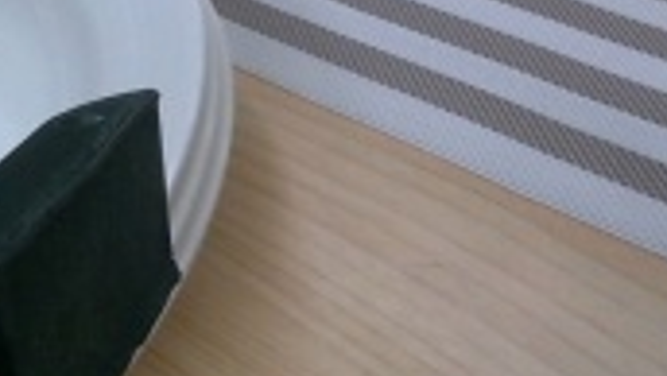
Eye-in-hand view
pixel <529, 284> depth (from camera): 20.5 cm.
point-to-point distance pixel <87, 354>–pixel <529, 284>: 14.2 cm.
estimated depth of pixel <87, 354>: 8.2 cm.
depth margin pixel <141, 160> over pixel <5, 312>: 2.2 cm.
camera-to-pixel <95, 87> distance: 21.0 cm.
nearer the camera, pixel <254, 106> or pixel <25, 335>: Pixel <25, 335>.
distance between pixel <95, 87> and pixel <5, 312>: 15.0 cm.
